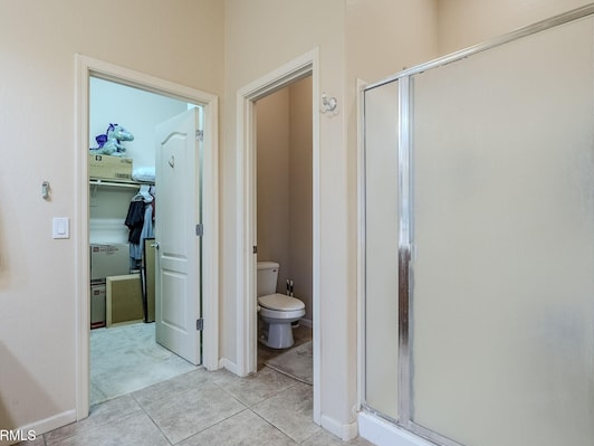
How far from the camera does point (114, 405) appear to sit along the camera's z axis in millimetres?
2142

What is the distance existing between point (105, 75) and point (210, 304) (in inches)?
68.3

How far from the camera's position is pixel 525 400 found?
3.97 feet

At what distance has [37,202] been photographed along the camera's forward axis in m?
1.88

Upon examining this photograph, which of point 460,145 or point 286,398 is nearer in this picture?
point 460,145

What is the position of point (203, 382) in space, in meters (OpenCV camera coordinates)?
(-0.66, 1.15, 2.39)

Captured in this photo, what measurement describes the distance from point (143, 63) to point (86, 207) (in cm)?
104

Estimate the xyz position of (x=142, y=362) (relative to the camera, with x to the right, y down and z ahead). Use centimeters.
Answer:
(-126, 115, 275)

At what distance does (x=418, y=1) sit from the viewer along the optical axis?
2278 mm

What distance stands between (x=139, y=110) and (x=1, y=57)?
9.09 feet

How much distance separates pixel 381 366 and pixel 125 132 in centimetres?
395

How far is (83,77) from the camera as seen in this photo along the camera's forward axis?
2002 mm

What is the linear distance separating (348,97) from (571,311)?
4.45ft

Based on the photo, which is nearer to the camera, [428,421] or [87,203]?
[428,421]

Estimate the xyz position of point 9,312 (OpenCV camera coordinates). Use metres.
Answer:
(-1.52, 0.47, 1.81)

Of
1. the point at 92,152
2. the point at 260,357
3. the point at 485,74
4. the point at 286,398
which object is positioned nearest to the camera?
the point at 485,74

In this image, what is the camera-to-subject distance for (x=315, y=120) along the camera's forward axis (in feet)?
6.22

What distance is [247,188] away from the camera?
2.44 m

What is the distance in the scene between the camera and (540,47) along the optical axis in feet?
3.79

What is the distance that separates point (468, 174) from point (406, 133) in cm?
37

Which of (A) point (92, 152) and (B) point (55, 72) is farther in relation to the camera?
(A) point (92, 152)

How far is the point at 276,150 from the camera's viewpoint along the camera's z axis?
3692 millimetres

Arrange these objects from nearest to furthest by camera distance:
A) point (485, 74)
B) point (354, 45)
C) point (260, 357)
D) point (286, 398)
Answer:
1. point (485, 74)
2. point (354, 45)
3. point (286, 398)
4. point (260, 357)
